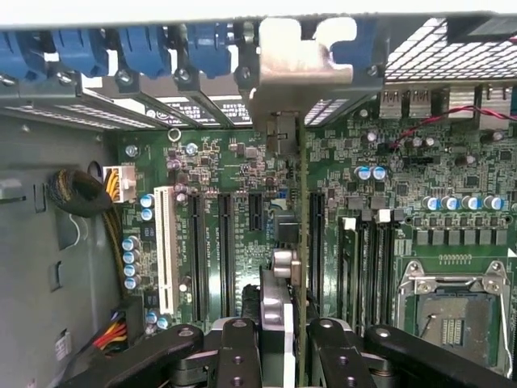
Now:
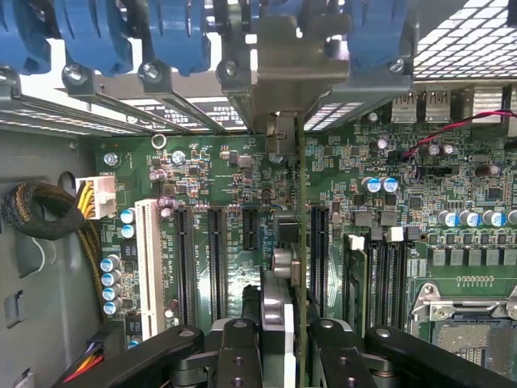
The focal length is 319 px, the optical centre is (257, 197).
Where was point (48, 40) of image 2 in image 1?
[107, 51]
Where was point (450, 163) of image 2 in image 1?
[432, 154]
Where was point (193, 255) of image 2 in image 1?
[204, 236]
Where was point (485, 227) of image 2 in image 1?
[463, 211]
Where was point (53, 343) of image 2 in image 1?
[84, 310]
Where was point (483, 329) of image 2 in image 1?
[462, 302]
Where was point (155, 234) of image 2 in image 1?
[171, 216]
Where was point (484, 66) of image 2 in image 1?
[454, 69]
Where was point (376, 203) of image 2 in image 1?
[367, 189]
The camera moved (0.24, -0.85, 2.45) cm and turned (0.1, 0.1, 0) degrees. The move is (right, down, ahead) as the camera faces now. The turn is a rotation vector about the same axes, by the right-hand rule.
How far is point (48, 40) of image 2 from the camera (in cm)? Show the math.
Same point in image 1: (107, 51)
Lens distortion: small
Corrected for the turn = (107, 51) rotated by (-0.1, -0.1, 0) degrees = (106, 52)
Disparity in x = 106 − 48 = 58 px
Pixels from centre = 106 − 257 = -151 px
Depth = (focal length × move right − pixels from centre × move ahead) ÷ disparity = (319 × 0.24 − (-151) × 2.45) ÷ 58 = (76.56 − (-369.95)) ÷ 58 = 446.51 ÷ 58 = 7.7 cm
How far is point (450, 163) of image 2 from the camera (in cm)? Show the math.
Same point in image 1: (432, 154)
Lens distortion: small
Corrected for the turn = (432, 154) rotated by (-0.1, -0.1, 0) degrees = (431, 155)
Disparity in x = 431 − 450 = -19 px
Pixels from centre = 431 − 257 = 174 px
Depth = (focal length × move right − pixels from centre × move ahead) ÷ disparity = (319 × 0.24 − 174 × 2.45) ÷ (-19) = (76.56 − 426.3) ÷ (-19) = -349.74 ÷ (-19) = 18.4 cm
